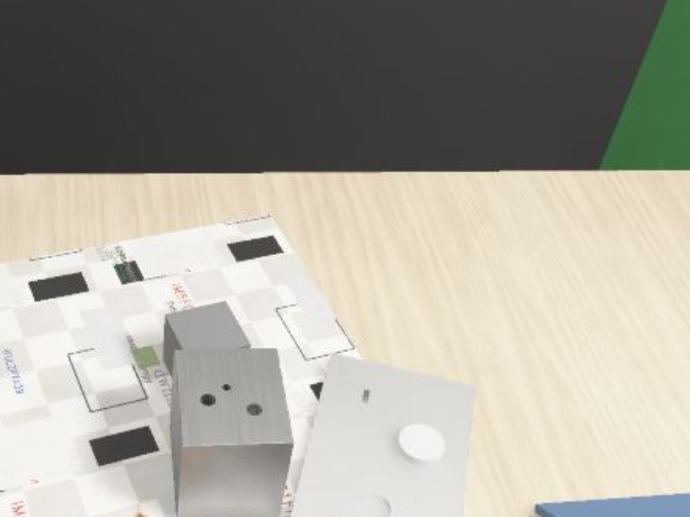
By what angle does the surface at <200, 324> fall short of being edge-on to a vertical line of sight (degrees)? 90°
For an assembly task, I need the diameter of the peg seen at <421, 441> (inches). 1.3 in
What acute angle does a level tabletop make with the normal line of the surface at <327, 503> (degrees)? 90°
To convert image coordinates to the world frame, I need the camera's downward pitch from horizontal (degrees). 40°
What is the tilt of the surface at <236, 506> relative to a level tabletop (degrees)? 90°
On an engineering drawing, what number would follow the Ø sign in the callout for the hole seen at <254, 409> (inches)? 0.4 in
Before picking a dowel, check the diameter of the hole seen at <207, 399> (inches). 0.4 in
